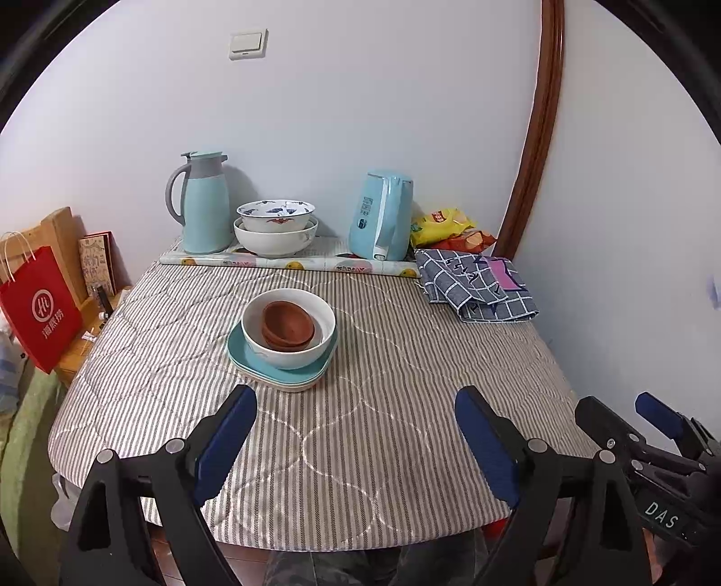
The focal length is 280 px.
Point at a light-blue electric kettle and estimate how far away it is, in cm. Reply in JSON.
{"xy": [383, 216], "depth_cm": 52.1}
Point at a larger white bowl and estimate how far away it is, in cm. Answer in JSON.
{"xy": [275, 238], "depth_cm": 52.5}
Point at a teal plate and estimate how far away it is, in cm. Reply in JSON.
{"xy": [273, 372], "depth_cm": 35.1}
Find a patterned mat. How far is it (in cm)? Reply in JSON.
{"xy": [288, 263], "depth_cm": 56.1}
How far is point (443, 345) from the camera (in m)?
0.462
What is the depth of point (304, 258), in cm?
57.8
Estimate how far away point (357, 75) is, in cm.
48.1
